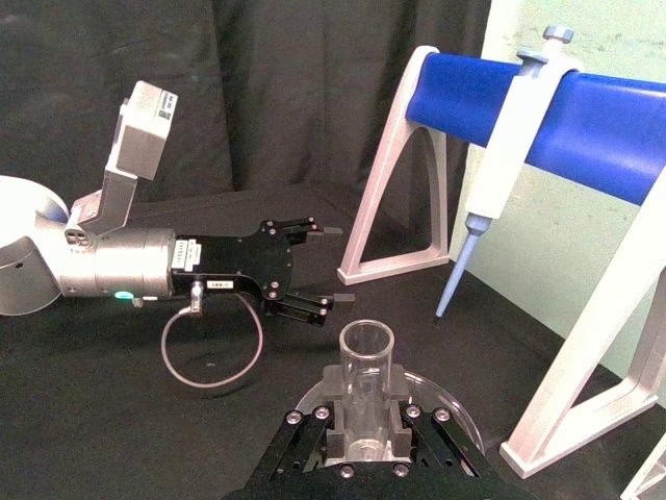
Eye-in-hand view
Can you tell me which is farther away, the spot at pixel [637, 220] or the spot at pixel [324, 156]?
The spot at pixel [324, 156].
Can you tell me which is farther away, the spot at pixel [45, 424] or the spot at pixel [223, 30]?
The spot at pixel [223, 30].
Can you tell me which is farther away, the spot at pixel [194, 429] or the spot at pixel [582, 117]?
The spot at pixel [194, 429].
